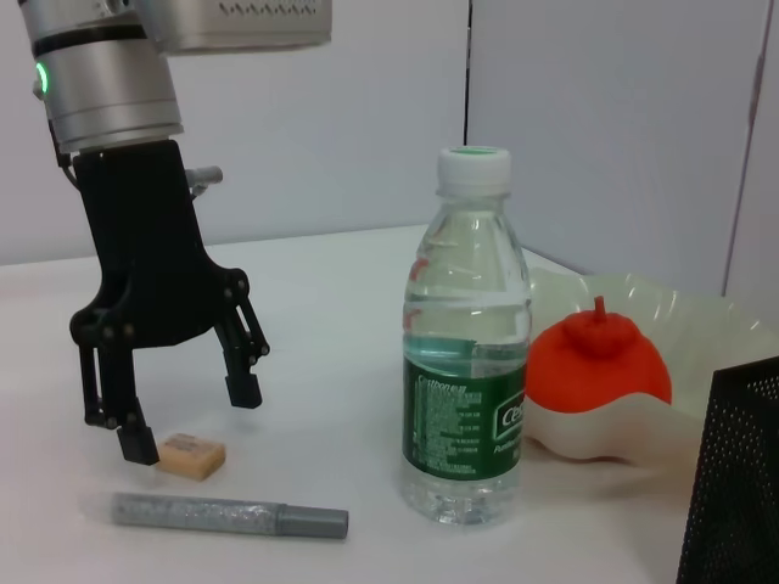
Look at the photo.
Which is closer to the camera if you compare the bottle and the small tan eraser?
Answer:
bottle
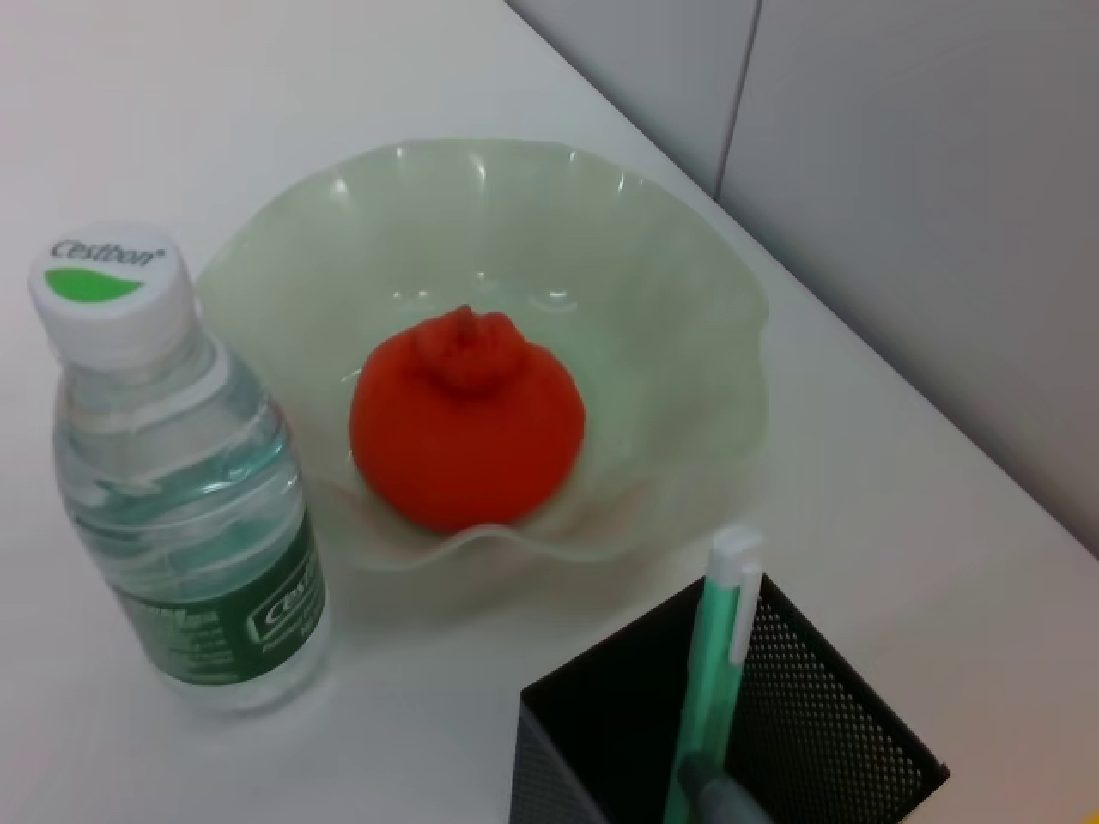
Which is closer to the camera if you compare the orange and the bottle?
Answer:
bottle
